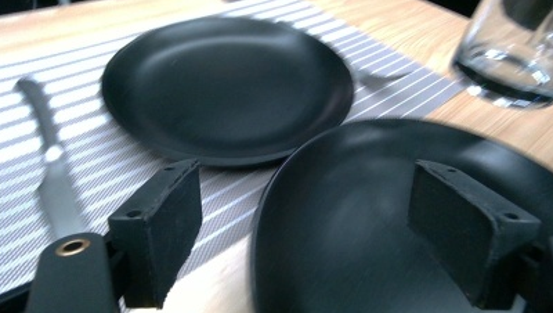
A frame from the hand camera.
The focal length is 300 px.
What distance separates point column 523, row 114 from the camera?

0.290 metres

what's the real distance point column 396, row 301 to point column 523, row 114

0.254 metres

How far is point column 405, row 141 from where the picture was taken?

0.214 metres

What's the depth to point column 292, row 90?

0.278 metres

Estimate the distance between the camera and point column 7, row 247.

0.172 metres

need distance point column 448, row 132 to point column 405, row 141

0.031 metres

Say whether point column 129, row 33 is located less than 0.16 metres from the camera that shot this.

no

